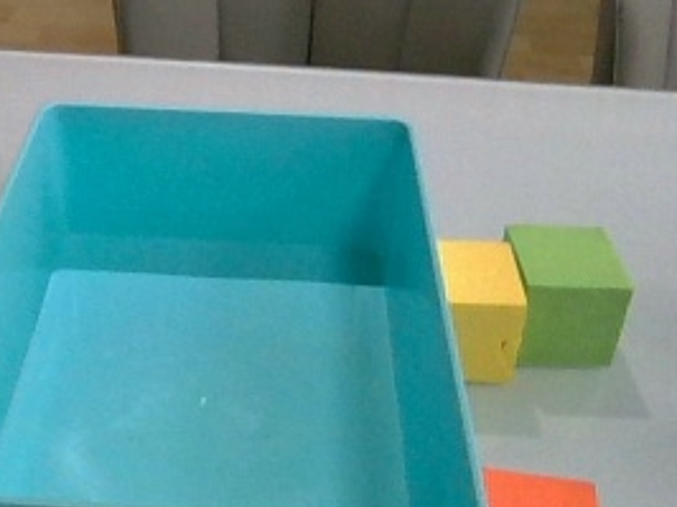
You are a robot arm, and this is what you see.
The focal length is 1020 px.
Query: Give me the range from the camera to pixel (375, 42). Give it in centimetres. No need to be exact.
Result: Its depth is about 105 cm.
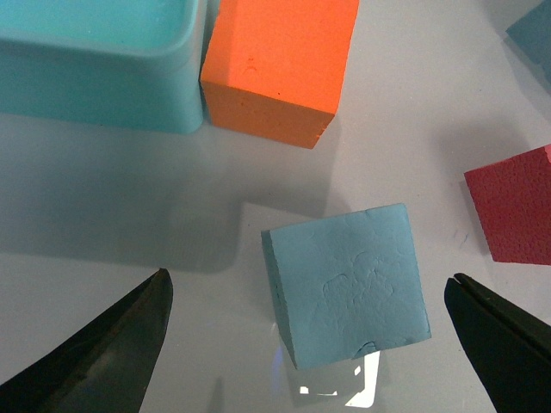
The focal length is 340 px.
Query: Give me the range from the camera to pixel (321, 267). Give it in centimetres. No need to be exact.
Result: Its depth is about 14 cm.
